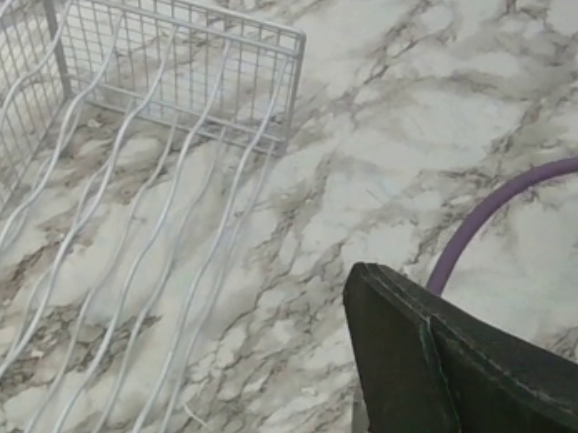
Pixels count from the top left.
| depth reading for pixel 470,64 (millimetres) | 676 |
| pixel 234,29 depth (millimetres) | 667 |
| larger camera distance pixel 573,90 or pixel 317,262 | pixel 573,90 |
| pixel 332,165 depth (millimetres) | 604 |
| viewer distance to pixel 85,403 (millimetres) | 485 |
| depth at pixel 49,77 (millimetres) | 617 |
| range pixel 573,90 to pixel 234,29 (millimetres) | 305 |
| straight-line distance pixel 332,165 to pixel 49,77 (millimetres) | 261 |
